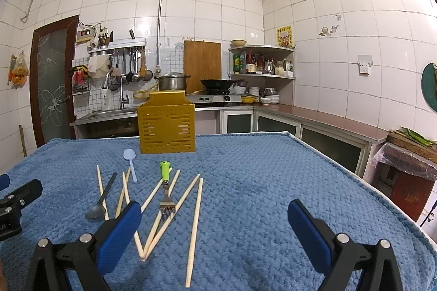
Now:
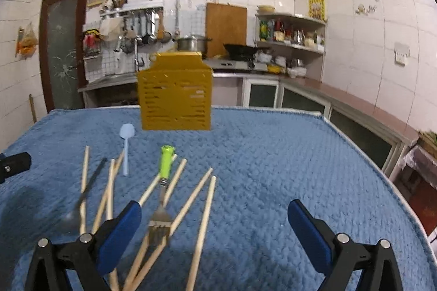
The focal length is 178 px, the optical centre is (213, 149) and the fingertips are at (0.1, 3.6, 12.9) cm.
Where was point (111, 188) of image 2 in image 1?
[126, 190]
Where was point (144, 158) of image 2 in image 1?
[148, 171]
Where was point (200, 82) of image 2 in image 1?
[185, 115]
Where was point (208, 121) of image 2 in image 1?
[193, 145]
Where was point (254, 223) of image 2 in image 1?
[233, 203]
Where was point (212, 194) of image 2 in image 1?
[201, 188]
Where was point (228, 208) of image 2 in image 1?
[213, 196]
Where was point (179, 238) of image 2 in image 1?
[181, 215]
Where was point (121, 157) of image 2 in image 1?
[129, 171]
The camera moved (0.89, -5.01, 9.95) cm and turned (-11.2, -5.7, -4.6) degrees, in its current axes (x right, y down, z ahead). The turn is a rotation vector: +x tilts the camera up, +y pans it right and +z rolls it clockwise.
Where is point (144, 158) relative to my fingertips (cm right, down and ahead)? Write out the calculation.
In image 1: (148, 171)
Lens distortion: small
Corrected for the turn = (148, 171) rotated by (11.2, 5.7, 4.6) degrees = (167, 132)
Parallax in y = 132 - 158 = -26 px
Pixels from centre = 132 - 149 = -17 px
Depth = (focal length * move down - pixels from centre * move ahead) / parallax = (178 * (-5.01) - (-17) * 9.95) / (-26) = (-891.78 - (-169.15)) / (-26) = -722.63 / (-26) = 27.8 cm
Right of the camera ≈ -11.3 cm
Down from the camera ≈ 1.5 cm
From the fingertips = (right, down, depth) - fingertips = (-11.3, 1.5, 27.8) - (0.1, 3.6, 12.9) = (-11.4, -2.1, 14.9) cm
If I closed now, would that point be between the fingertips? no
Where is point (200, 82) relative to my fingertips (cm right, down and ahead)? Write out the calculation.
In image 1: (185, 115)
Lens distortion: small
Corrected for the turn = (185, 115) rotated by (11.2, 5.7, 4.6) degrees = (206, 76)
Parallax in x = 206 - 200 = 6 px, too small to triangulate
Estimated depth ≈ 32.8 cm
Right of the camera ≈ -2.6 cm
Down from the camera ≈ -12.9 cm
From the fingertips = (right, down, depth) - fingertips = (-2.6, -12.9, 32.8) - (0.1, 3.6, 12.9) = (-2.7, -16.5, 19.9) cm
If I closed now, would that point be between the fingertips? no
